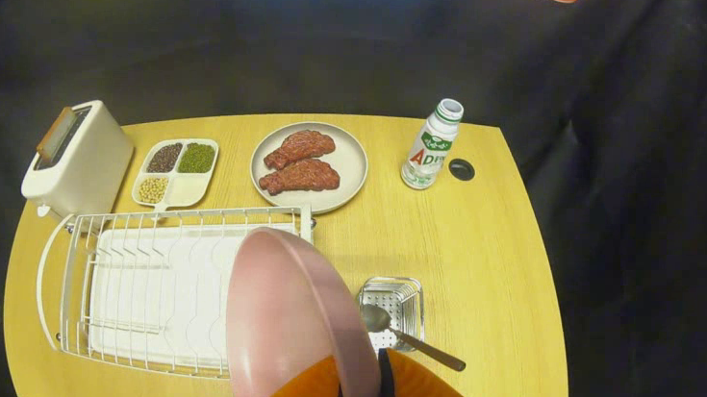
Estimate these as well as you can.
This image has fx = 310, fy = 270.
i need the depth for the point at column 491, row 359
Answer: ~377 mm.
how far apart the point at column 292, row 390 and the point at column 222, row 13
Answer: ~602 mm.
Which sits in front relative to the camera, the point at column 170, row 390 or the point at column 292, row 390?
Answer: The point at column 292, row 390.
camera to the point at column 547, row 319 longer than camera to the point at column 626, row 231? Answer yes or no.
Answer: No.
300 mm — is the point at column 222, row 13 closer than that to the camera? Answer yes or no.
Answer: No.
please estimate depth for the point at column 295, row 226
Answer: ~475 mm.
